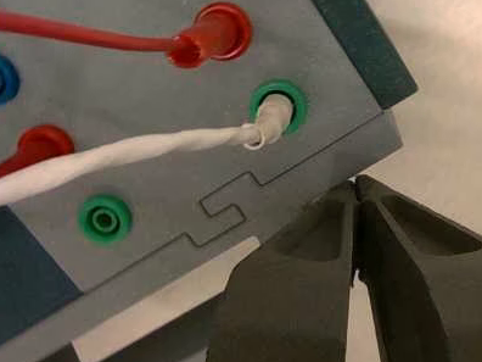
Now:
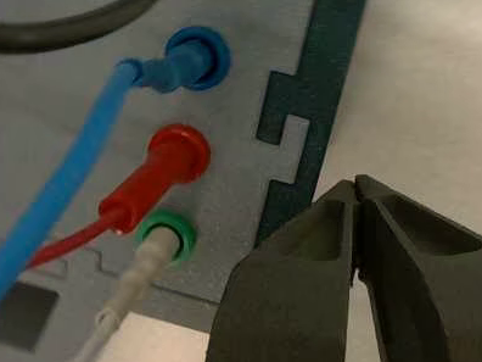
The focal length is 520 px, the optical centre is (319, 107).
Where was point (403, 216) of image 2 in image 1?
on the gripper
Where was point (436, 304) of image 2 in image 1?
on the gripper
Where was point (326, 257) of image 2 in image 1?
on the gripper
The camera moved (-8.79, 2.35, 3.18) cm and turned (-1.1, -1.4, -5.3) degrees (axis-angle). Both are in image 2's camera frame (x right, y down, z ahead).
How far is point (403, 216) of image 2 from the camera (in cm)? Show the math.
In image 1: it moves with the camera, so can't triangulate
Estimated depth ≈ 10.8 cm
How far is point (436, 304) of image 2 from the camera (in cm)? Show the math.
In image 1: it moves with the camera, so can't triangulate
Estimated depth ≈ 7.3 cm
